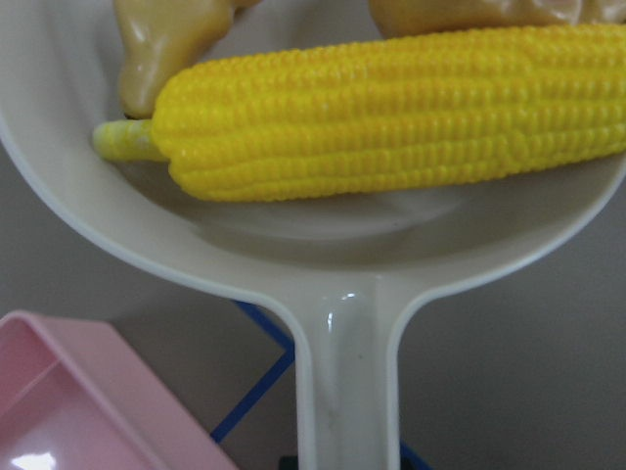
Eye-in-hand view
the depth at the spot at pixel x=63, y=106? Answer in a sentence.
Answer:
From the look of it, the spot at pixel x=63, y=106 is 6.0 inches from the camera.
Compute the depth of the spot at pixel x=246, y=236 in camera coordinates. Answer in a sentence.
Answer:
The image puts the spot at pixel x=246, y=236 at a depth of 6.4 inches.
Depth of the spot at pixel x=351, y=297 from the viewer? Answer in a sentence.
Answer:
The spot at pixel x=351, y=297 has a depth from the camera of 5.5 inches.
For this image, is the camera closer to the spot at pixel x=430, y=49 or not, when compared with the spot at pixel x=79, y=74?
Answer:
Yes.
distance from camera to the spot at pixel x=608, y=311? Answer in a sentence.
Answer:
In camera coordinates, the spot at pixel x=608, y=311 has a depth of 13.7 inches.
